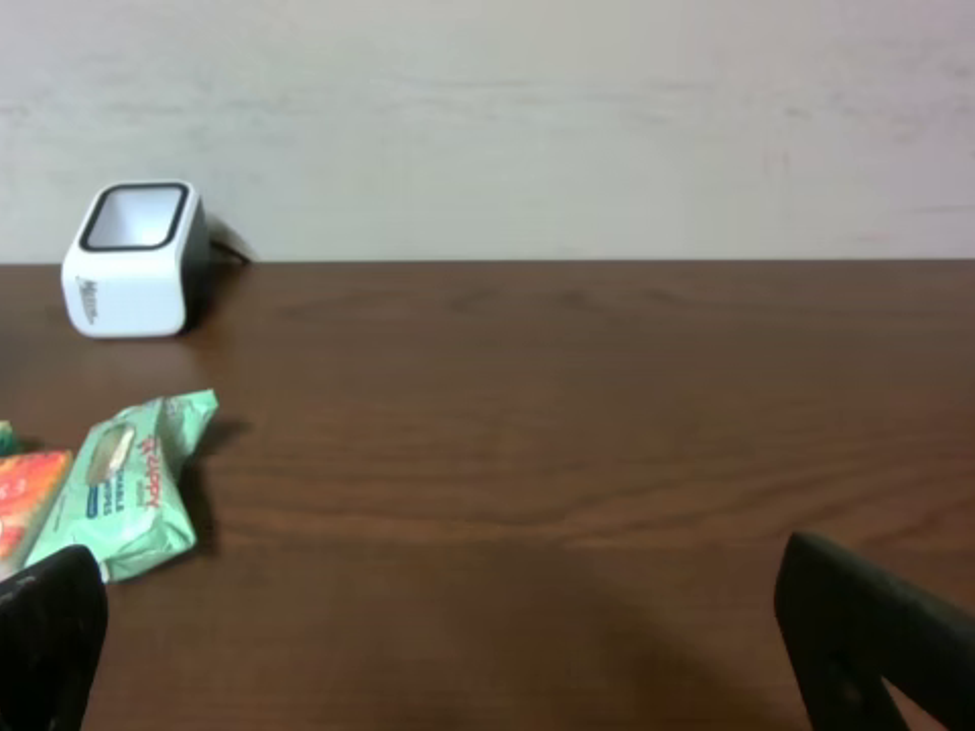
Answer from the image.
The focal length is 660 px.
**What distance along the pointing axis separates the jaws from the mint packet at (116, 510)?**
The mint packet at (116, 510): 6.5 in.

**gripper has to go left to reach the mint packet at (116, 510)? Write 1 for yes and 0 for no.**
1

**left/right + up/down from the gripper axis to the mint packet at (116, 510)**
Go 5.5 in to the left and 4.4 in down.

